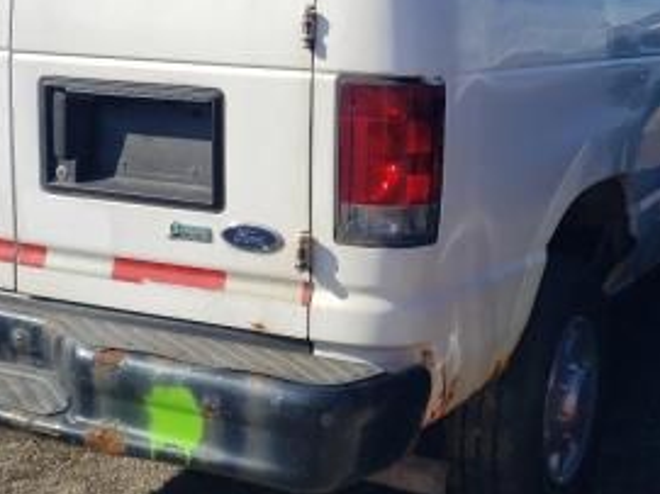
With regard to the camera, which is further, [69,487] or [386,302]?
[69,487]

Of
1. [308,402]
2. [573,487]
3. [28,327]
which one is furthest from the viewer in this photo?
[573,487]

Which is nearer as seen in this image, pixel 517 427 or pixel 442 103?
pixel 442 103

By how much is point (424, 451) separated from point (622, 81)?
1332 millimetres

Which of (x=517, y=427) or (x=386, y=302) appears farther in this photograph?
(x=517, y=427)

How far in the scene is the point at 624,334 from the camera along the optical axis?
601cm

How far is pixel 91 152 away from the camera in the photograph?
3.27m

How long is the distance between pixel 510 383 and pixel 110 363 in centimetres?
113

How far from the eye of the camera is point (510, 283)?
327 centimetres

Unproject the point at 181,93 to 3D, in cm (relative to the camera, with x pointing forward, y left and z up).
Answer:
(304, 36, 38)

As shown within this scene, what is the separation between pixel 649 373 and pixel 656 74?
66.1 inches

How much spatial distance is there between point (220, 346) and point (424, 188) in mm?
642

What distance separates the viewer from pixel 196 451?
2.91m

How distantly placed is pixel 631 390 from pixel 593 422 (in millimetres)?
1236

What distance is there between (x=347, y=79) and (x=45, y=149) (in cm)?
94

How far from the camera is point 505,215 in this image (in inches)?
125

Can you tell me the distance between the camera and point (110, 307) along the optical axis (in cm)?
329

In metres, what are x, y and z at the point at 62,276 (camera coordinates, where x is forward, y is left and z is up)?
(3.35, 0.71, -0.08)

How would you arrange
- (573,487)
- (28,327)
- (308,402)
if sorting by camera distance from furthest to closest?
1. (573,487)
2. (28,327)
3. (308,402)

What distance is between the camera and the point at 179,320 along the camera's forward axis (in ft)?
10.4

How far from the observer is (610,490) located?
4.25 metres

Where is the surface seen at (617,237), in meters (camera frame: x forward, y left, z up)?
(4.11, -0.97, 0.03)

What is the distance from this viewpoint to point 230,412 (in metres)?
2.84
